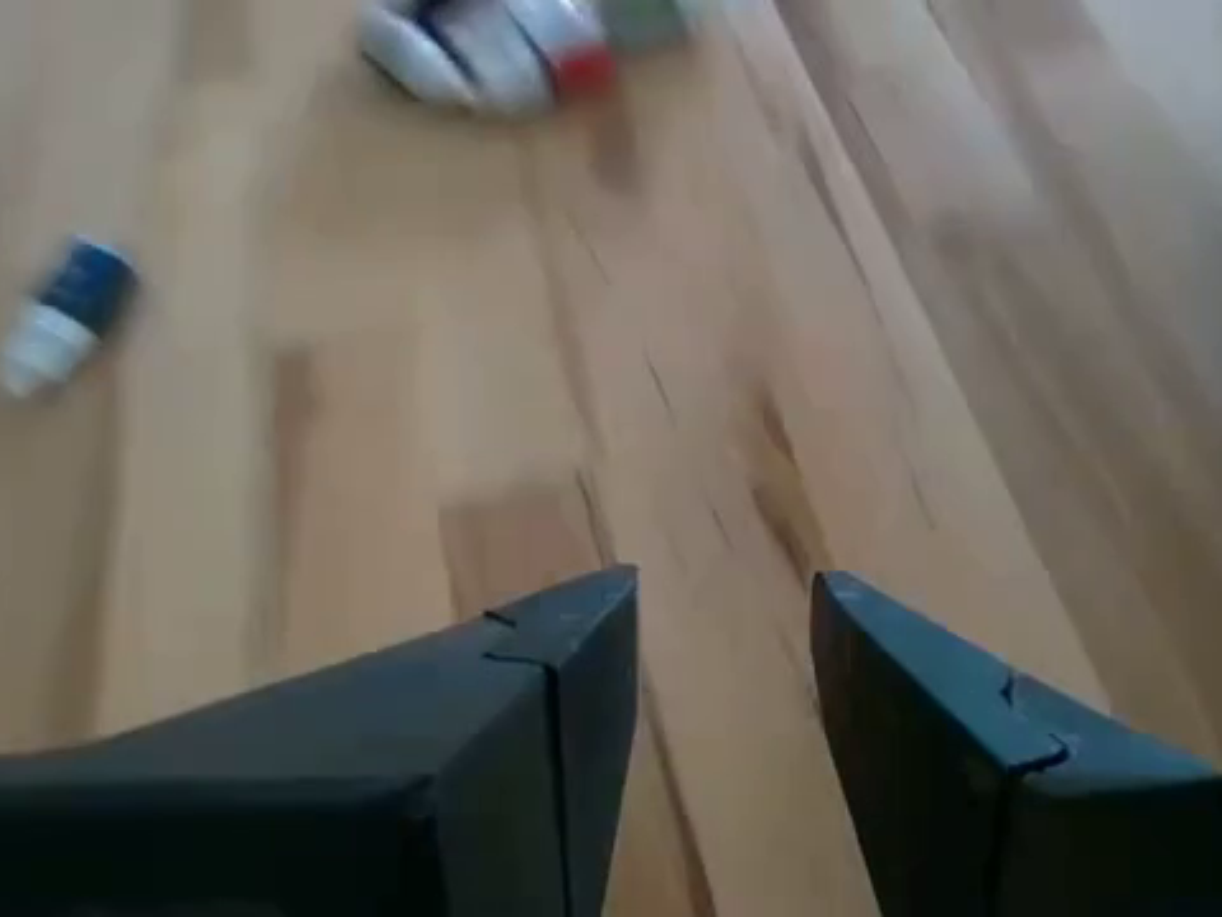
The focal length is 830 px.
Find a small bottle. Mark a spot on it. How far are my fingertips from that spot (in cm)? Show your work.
Where the fingertips would meet: pixel (738, 602), depth ≈ 10.9 cm
Small bottle: pixel (77, 301), depth ≈ 24.0 cm
Ahead = object depth - fingertip depth = 24.0 - 10.9 = 13.1 cm
Right of the fingertips ≈ -18.1 cm
Down from the fingertips ≈ -6.5 cm
Straight-line distance = sqrt(ahead^2 + right^2 + down^2) = sqrt(13.1^2 + (-18.1)^2 + (-6.5)^2) = 23.3 cm
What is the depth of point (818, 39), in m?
0.271
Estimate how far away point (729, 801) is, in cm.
17.5
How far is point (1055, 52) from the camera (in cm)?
25.6
